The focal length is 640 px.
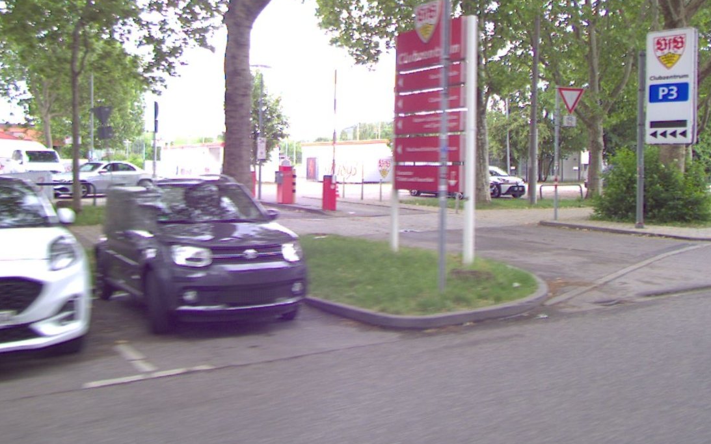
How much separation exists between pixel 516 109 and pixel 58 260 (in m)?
53.8

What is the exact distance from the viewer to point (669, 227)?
1592 cm

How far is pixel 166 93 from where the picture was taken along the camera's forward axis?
6000 cm

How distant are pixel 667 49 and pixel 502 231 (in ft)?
20.0

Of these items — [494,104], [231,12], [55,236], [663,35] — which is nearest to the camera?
[55,236]

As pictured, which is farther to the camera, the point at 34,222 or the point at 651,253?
the point at 651,253

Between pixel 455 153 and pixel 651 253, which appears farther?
pixel 651 253

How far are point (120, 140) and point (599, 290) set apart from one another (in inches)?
2996

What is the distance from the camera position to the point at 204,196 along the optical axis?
8069 mm

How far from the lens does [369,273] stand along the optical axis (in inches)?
346

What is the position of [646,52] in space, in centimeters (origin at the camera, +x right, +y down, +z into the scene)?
(727, -411, 1652)

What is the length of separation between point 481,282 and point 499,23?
1700 cm

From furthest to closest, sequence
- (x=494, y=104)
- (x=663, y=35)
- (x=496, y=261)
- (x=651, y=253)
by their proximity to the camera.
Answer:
(x=494, y=104)
(x=663, y=35)
(x=651, y=253)
(x=496, y=261)

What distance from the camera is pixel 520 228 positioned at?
16.1m

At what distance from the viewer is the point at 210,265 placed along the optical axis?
6.02 m

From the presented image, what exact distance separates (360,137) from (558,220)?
4018 cm

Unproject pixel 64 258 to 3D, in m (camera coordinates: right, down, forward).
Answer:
(-2.40, 0.29, 5.11)

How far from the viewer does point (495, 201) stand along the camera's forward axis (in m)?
24.1

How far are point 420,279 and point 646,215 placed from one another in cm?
1287

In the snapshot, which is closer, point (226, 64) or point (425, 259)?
point (425, 259)

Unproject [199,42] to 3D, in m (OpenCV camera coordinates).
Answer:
(-4.81, -5.29, 18.98)

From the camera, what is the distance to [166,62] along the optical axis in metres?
19.1

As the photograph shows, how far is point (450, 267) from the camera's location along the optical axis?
28.2ft
